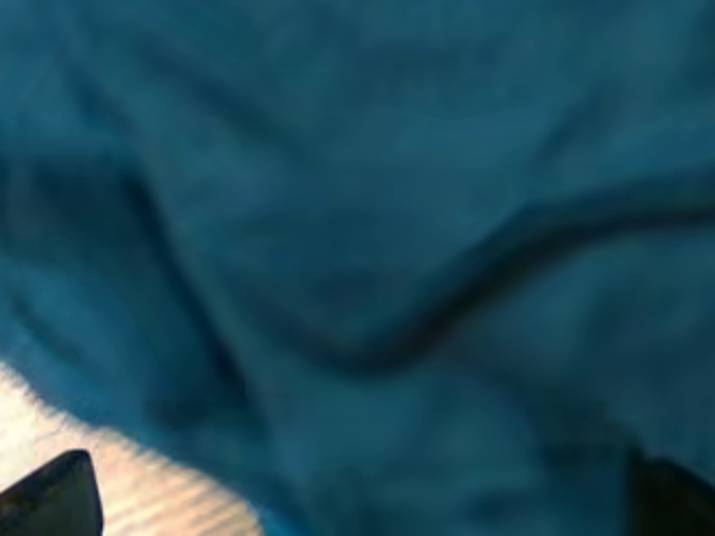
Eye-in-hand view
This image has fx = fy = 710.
- viewer distance to pixel column 464, row 488: 10.3 cm
- estimated 3D distance, the blue garment located at column 517, row 123 to pixel column 355, row 117: 2.3 cm
- camera range to the blue garment located at column 517, row 123: 10.0 cm
- pixel column 635, row 103 observed depth: 9.9 cm
- pixel column 31, row 202 camera distance: 10.5 cm
